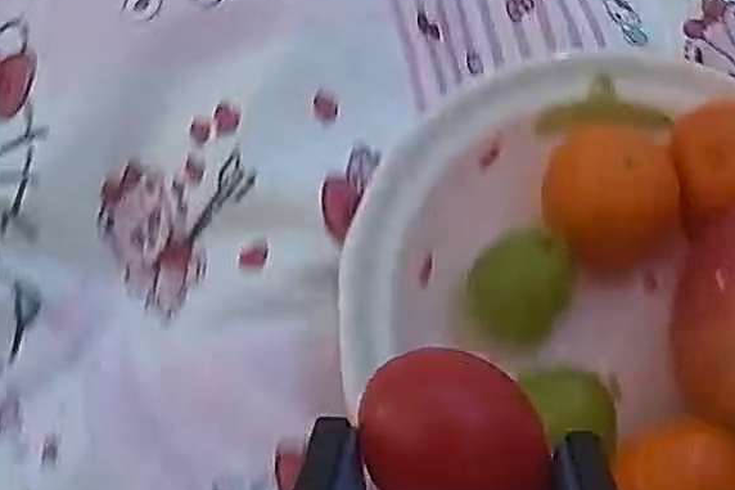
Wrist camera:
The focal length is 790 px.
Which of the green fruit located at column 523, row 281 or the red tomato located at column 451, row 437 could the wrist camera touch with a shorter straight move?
the red tomato
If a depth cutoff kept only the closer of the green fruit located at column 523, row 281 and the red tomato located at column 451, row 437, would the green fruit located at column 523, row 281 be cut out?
yes
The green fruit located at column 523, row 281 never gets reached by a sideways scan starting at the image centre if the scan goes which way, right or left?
left
